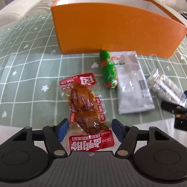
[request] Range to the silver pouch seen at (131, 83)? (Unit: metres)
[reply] 0.182 m
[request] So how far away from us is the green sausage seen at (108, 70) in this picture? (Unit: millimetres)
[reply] 182 mm
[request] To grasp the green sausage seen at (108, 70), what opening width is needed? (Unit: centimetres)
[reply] 2.3 cm
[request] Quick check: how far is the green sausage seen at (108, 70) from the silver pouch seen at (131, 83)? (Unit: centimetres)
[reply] 4.7 cm
